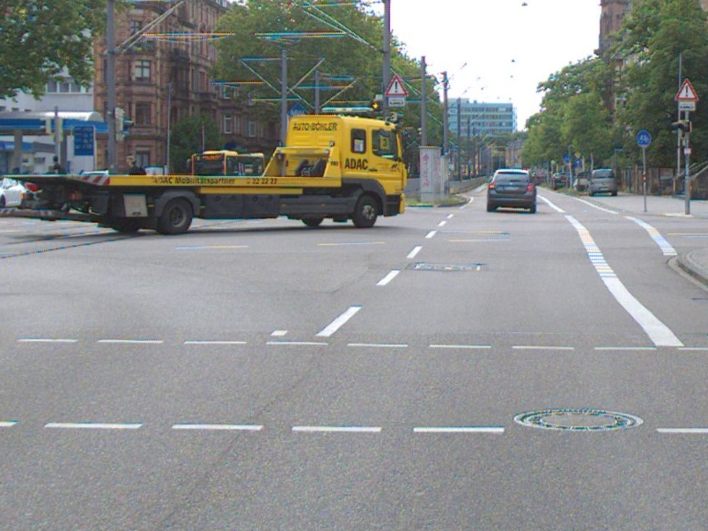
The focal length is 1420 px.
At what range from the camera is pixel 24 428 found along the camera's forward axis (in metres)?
8.36

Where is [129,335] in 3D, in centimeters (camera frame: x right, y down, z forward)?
(-193, 57, 1284)

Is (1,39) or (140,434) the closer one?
(140,434)

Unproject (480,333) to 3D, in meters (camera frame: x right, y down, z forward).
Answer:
(1.16, 0.60, 13.09)

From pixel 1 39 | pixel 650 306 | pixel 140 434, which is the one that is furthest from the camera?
pixel 1 39

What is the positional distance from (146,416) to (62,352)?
132 inches

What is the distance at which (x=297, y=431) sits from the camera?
8.32 m

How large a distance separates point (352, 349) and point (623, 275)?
1008cm

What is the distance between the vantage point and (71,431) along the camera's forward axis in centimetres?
827

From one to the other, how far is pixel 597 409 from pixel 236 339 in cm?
456

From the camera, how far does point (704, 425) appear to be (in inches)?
323

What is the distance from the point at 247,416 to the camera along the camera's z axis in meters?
8.72

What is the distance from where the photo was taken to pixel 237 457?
7.55m

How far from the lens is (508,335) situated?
514 inches

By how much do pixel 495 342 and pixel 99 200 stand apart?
64.2ft

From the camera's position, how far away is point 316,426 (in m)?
8.35

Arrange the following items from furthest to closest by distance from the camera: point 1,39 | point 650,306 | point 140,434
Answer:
1. point 1,39
2. point 650,306
3. point 140,434

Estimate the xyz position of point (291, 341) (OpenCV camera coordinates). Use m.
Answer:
(-0.52, 0.61, 12.46)

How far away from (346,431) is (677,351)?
14.5 feet

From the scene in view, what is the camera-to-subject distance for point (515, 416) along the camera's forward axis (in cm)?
866

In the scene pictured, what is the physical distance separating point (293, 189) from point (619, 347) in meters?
21.9
